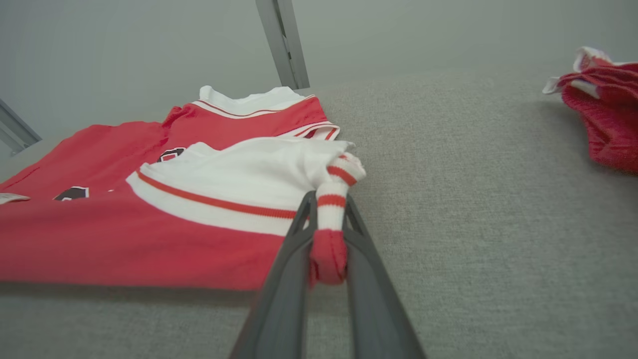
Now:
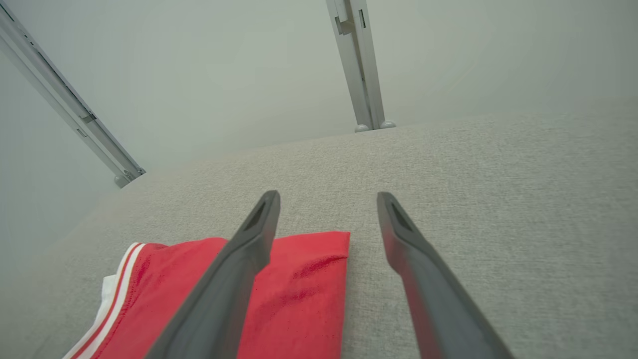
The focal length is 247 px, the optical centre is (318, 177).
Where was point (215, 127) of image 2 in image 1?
[129, 92]
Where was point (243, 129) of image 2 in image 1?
[163, 95]
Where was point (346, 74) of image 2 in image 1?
[269, 38]
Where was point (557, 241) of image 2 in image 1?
[397, 167]
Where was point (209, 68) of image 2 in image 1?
[116, 23]
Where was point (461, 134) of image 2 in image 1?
[353, 91]
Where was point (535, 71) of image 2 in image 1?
[439, 44]
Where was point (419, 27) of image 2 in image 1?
out of view
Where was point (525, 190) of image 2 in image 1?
[385, 132]
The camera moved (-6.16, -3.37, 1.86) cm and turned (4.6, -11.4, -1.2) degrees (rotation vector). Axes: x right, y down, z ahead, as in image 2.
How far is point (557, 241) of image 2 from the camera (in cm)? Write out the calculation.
Same point in image 1: (397, 167)
Lens distortion: too large to triangulate
Depth ≈ 15.9 cm
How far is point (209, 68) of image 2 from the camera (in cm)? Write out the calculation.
Same point in image 1: (116, 23)
Lens distortion: too large to triangulate
Depth ≈ 69.5 cm
